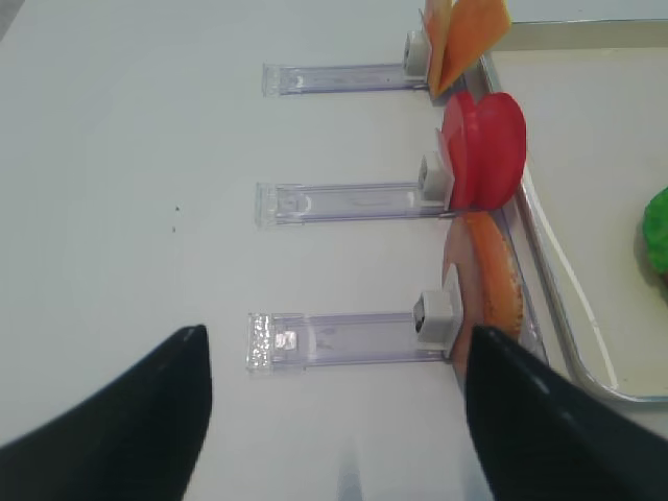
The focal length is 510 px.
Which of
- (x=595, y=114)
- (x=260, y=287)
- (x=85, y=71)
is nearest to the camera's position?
(x=260, y=287)

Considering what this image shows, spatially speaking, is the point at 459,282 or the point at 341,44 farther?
the point at 341,44

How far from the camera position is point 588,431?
0.075 meters

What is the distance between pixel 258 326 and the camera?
0.337m

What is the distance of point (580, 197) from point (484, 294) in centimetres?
19.6

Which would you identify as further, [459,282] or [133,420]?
[459,282]

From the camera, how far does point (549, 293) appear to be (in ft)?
1.142

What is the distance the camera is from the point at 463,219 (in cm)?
28.0

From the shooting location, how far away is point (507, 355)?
0.099m

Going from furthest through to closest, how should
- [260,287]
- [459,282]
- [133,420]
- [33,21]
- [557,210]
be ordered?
[33,21] > [557,210] > [260,287] > [459,282] > [133,420]

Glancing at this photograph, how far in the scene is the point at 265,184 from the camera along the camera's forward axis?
41.0cm

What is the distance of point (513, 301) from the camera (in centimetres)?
24.2

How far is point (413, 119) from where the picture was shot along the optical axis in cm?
45.1

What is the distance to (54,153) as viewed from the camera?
1.421ft

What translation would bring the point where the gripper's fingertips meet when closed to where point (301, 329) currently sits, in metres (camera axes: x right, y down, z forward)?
(-0.023, 0.039, 0.214)

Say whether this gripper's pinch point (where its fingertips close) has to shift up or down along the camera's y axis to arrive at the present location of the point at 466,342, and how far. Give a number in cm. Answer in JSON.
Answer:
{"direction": "down", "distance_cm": 3.4}

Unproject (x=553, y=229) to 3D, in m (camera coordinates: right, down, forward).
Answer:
(0.161, 0.001, 0.380)

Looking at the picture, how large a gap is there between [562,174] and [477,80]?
0.125 metres

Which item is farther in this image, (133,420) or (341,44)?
(341,44)

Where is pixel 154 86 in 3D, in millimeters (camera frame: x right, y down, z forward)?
(-170, -133, 485)

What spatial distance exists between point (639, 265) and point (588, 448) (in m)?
0.340

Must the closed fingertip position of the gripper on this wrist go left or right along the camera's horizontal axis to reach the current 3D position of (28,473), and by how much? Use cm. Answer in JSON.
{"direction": "left", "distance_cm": 3.9}

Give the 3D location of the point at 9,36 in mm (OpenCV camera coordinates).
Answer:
(-342, -201, 541)

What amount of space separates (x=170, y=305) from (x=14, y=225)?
0.483ft

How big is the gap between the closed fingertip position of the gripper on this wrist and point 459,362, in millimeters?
197

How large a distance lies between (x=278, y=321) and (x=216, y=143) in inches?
7.03

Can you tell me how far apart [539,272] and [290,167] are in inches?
8.10
